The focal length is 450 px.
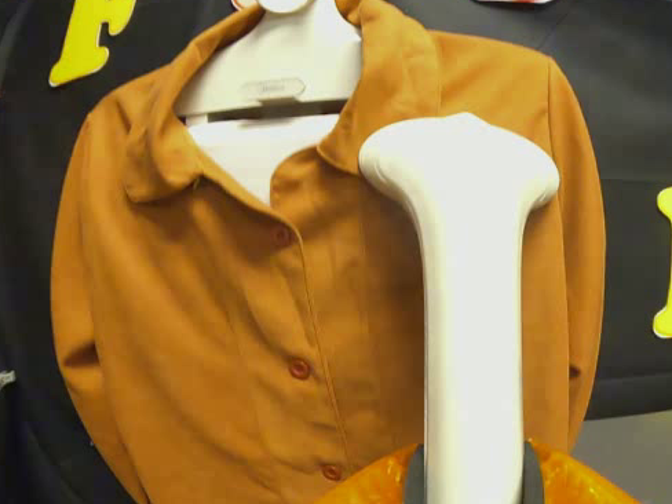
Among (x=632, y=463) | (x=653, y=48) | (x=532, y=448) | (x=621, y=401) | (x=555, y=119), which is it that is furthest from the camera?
(x=621, y=401)

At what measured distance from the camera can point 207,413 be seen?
1.007 feet

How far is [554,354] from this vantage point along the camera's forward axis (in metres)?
0.243

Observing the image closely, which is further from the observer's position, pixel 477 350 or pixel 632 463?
pixel 632 463

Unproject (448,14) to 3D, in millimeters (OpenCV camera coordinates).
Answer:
(156, -460, 645)

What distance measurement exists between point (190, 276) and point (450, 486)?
9.74 inches

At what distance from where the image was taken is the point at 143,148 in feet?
0.961

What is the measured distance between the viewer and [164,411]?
0.313 metres

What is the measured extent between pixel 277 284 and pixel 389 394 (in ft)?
0.350

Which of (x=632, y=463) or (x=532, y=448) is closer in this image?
(x=532, y=448)

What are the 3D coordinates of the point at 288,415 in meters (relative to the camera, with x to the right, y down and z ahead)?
(-0.039, 0.127, 0.294)

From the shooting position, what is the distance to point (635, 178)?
607 mm

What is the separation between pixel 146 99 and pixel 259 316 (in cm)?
20.5

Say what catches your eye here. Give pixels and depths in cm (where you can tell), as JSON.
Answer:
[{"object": "orange-brown shirt", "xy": [233, 316], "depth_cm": 30.1}, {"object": "white hanger", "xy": [281, 62]}]

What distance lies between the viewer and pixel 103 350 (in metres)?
0.320

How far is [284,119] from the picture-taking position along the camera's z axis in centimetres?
29.4

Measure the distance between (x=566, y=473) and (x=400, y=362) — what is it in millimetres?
176

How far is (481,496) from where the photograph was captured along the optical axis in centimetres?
9.8
